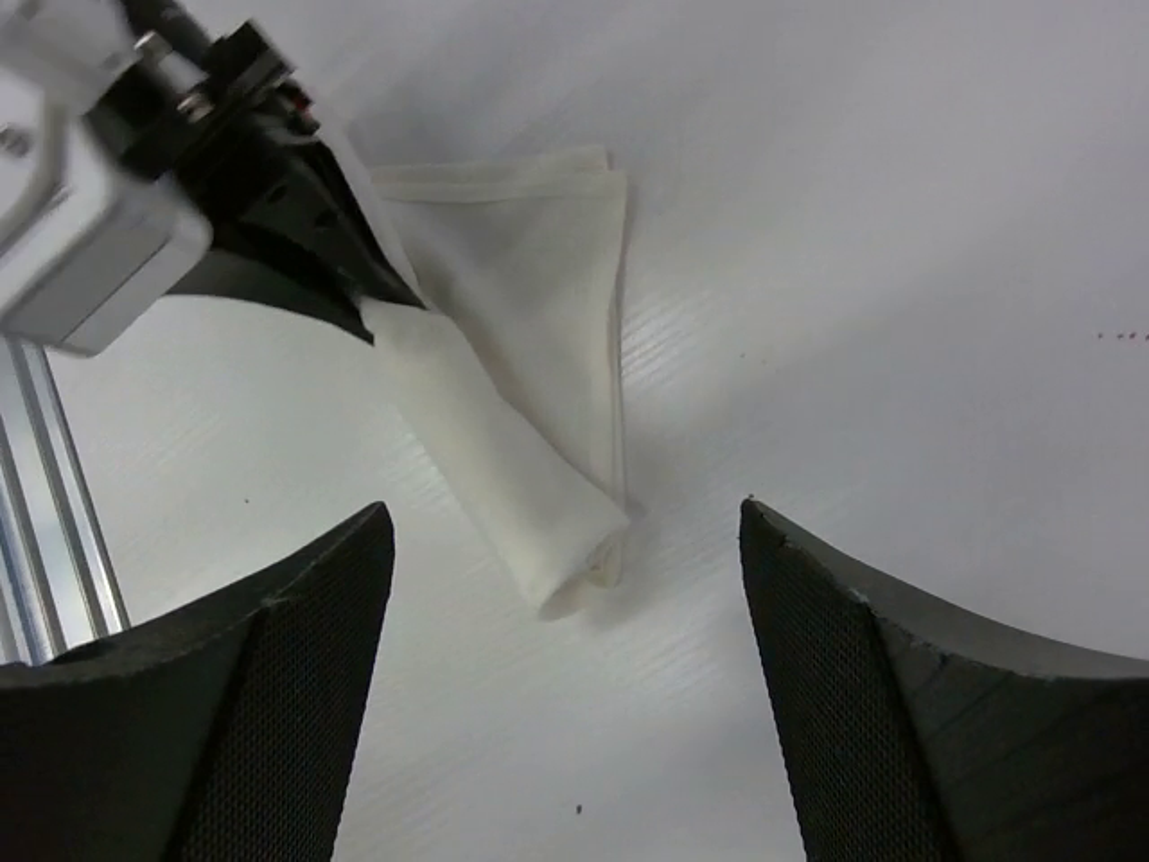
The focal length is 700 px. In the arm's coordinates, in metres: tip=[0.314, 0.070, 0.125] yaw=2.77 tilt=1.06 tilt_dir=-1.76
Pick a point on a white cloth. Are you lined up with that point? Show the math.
White cloth: pixel (505, 376)
Going straight down, the gripper lands at: (661, 537)
Offset right in the image ≈ -0.062 m
Offset up in the image ≈ 0.066 m
Image right, in the arm's axes = (cos(yaw), sin(yaw)) = (cos(2.77), sin(2.77)) = (-0.932, 0.363)
Image up, in the arm's axes = (-sin(yaw), cos(yaw)) = (-0.363, -0.932)
Move = offset right × image right + offset up × image up = -0.062 × (-0.932, 0.363) + 0.066 × (-0.363, -0.932) = (0.034, -0.084) m
Goal = tip + move = (0.314, 0.070) + (0.034, -0.084) = (0.348, -0.014) m
Length of the move = √(0.034² + (-0.084)²) = 0.091 m
Lined up (within 0.02 m)? 0.091 ≥ 0.02, so no
